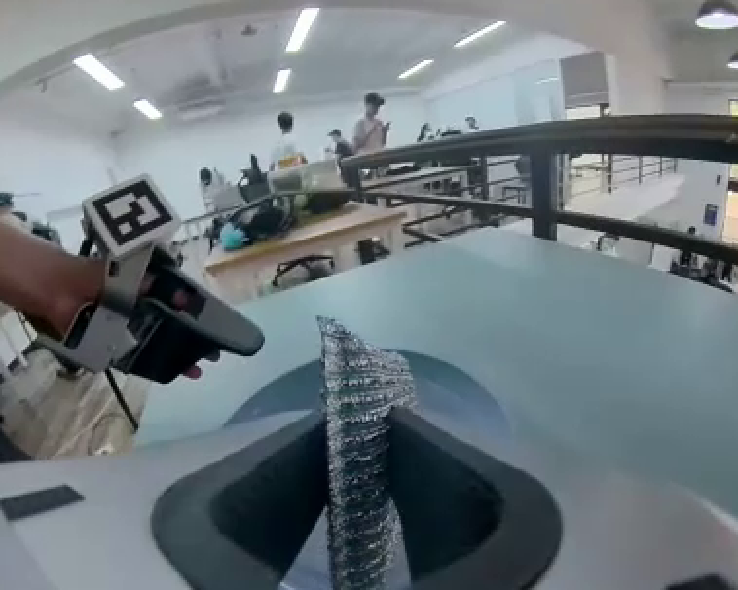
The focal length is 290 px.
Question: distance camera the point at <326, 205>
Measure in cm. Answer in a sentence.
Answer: From the viewpoint of this photo, the point at <326, 205> is 152.6cm away.

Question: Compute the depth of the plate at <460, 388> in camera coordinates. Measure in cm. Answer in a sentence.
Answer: The z-distance from the camera to the plate at <460, 388> is 26.5cm.

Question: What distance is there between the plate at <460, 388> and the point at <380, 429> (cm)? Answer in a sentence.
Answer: From the plate at <460, 388> to the point at <380, 429> it is 18.9cm.

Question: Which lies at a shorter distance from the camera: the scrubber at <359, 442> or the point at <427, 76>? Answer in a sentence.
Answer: Comparing the scrubber at <359, 442> with the point at <427, 76>, the nearer to the camera is the scrubber at <359, 442>.

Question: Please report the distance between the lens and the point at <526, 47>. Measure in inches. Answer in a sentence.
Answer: From the viewpoint of this photo, the point at <526, 47> is 151.7in away.

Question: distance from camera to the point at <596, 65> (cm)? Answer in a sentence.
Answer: The camera sees the point at <596, 65> at a depth of 319.3cm.

